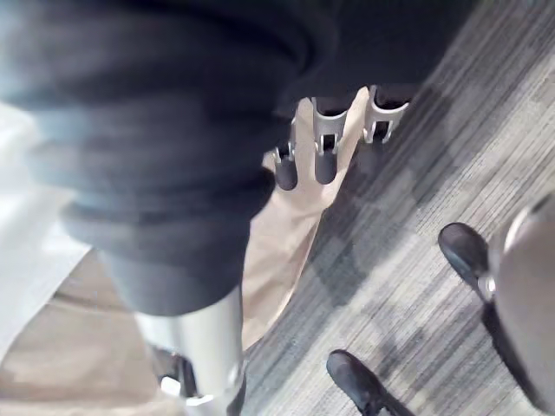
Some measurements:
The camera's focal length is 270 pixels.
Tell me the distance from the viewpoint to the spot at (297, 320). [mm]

Somewhere near 668 mm.

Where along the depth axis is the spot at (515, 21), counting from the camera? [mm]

512 mm, roughly.

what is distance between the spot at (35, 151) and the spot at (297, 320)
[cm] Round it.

Just about 66 cm.

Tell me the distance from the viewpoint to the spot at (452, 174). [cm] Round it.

The depth is 55 cm.

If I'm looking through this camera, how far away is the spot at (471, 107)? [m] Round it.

It's roughly 0.54 m from the lens.

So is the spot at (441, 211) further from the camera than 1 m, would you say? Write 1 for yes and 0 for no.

0

